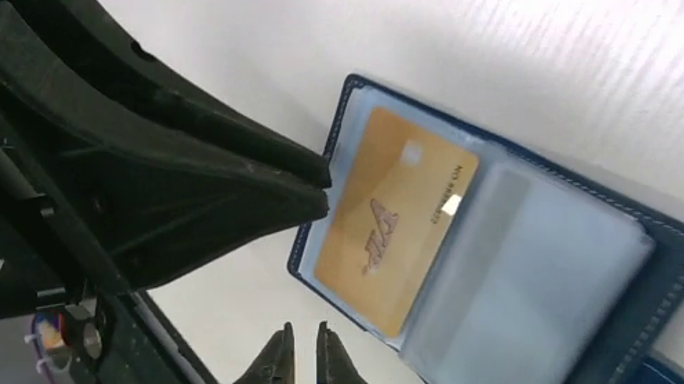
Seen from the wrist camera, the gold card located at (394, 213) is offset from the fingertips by 1.3 inches to the right.
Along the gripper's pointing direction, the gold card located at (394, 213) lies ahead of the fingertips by 3.2 inches.
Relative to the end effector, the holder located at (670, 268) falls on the right.
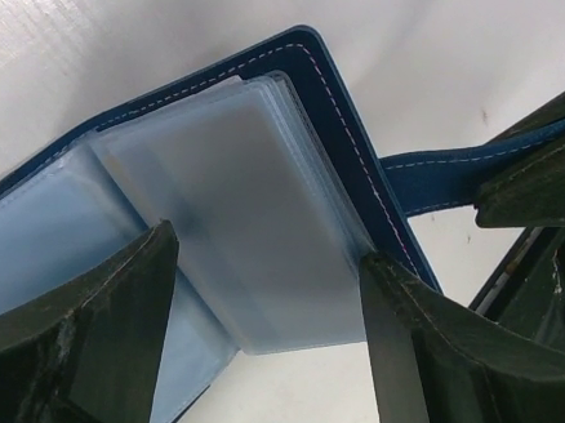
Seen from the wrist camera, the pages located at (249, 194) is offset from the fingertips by 0.2 inches to the left.
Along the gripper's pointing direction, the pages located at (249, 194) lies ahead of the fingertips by 0.3 inches.
